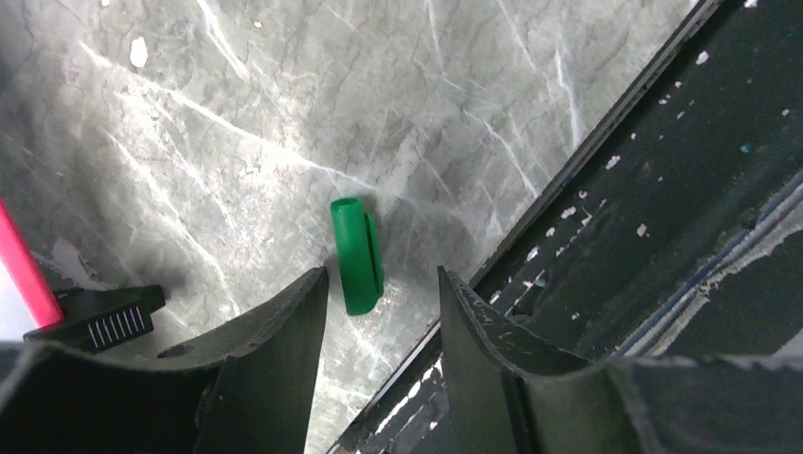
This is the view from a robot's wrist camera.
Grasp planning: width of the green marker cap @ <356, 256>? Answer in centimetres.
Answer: 1.5
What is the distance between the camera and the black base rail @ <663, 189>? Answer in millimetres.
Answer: 144
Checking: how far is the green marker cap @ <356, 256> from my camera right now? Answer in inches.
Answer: 5.6
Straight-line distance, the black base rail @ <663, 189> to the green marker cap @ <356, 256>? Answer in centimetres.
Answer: 11.1
